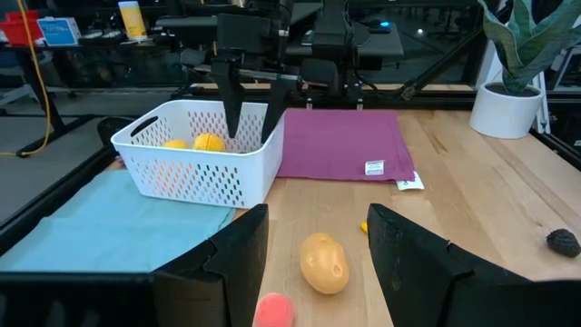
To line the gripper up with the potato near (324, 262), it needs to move 17 mm right.
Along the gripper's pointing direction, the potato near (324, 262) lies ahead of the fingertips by 116 mm.
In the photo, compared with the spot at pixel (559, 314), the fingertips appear higher.
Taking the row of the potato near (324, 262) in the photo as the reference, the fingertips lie above it.
